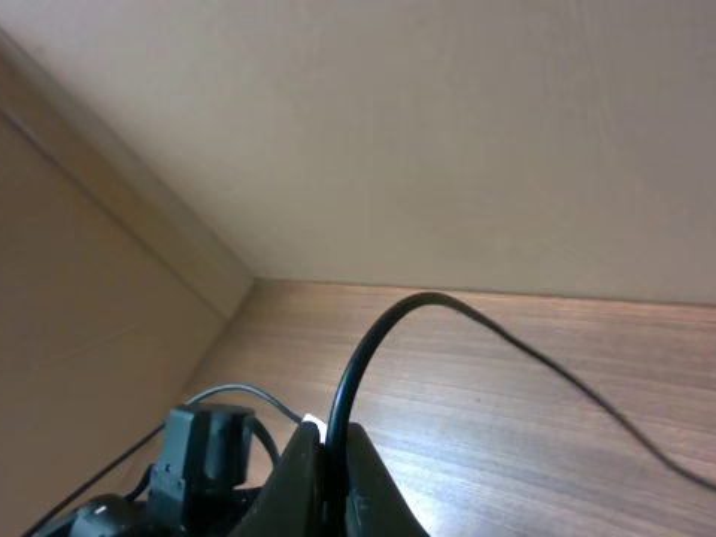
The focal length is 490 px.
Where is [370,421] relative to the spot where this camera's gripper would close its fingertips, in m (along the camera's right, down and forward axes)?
(0.022, 0.169, 0.552)

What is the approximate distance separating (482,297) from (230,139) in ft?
1.37

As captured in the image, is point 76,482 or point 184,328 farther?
point 184,328

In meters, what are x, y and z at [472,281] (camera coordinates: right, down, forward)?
(0.159, 0.018, 0.687)

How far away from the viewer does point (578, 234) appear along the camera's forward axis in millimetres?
523

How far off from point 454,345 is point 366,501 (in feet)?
2.01

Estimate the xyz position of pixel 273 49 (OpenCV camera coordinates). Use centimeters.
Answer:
(-8.8, -22.9, 50.0)

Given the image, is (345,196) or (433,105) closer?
(433,105)

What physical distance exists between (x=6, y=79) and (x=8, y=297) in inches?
13.40

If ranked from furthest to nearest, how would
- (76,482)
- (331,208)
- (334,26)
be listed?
(76,482) → (331,208) → (334,26)

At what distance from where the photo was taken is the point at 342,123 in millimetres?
542

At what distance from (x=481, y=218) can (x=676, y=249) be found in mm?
192

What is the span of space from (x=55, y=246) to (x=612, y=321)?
821mm

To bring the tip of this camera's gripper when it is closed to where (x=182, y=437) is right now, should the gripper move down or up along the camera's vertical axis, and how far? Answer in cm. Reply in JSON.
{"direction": "down", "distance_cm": 9.5}

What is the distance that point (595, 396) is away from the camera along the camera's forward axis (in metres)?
0.52

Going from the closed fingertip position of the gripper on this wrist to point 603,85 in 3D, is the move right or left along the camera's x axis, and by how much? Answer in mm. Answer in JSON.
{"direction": "right", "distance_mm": 195}

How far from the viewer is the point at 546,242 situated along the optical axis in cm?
55.3

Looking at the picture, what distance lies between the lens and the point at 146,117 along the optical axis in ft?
2.35

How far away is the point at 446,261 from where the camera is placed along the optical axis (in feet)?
2.21

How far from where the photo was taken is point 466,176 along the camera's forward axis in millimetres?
525

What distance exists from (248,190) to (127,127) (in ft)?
0.75

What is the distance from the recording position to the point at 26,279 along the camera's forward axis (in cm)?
73.8

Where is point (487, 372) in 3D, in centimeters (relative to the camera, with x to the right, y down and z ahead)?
(15.9, 12.8, 60.6)

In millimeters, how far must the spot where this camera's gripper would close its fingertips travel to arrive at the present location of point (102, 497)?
343

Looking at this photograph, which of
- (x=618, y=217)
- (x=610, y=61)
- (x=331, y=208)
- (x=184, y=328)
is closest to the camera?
(x=610, y=61)

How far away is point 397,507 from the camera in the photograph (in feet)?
0.20

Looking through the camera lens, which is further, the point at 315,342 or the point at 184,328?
the point at 184,328
